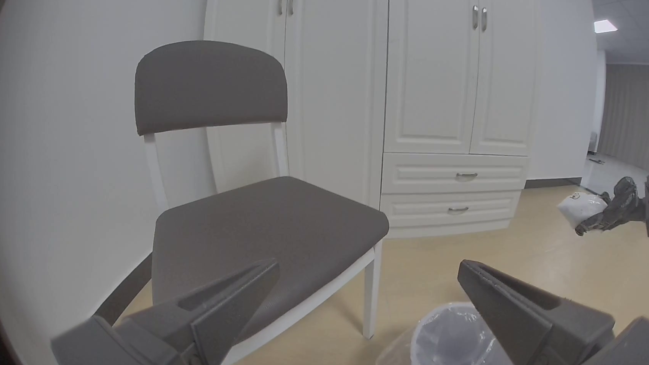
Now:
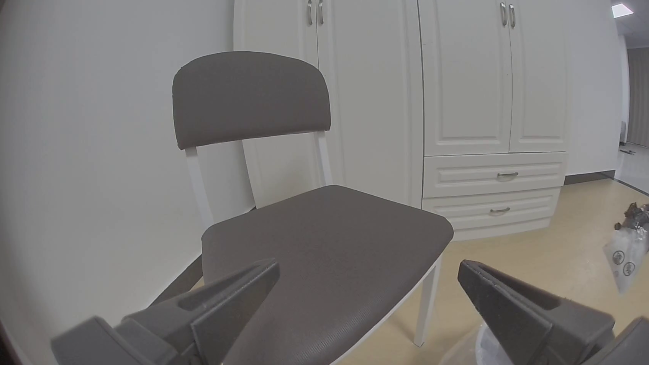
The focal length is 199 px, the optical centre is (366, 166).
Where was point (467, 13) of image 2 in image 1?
[438, 14]
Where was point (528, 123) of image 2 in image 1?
[491, 126]
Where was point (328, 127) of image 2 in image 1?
[284, 118]
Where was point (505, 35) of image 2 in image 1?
[475, 38]
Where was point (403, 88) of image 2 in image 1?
[366, 84]
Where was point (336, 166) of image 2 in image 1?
[295, 158]
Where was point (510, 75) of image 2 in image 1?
[476, 78]
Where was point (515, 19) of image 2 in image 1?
[487, 23]
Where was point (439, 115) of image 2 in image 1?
[400, 112]
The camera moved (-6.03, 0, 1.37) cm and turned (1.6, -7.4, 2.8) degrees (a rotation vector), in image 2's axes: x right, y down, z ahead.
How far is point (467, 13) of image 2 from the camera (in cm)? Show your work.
Same point in image 1: (438, 14)
Lens distortion: too large to triangulate
Depth by eye ≈ 61.6 cm
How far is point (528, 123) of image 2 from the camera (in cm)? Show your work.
Same point in image 1: (491, 126)
Lens distortion: too large to triangulate
Depth by eye ≈ 72.2 cm
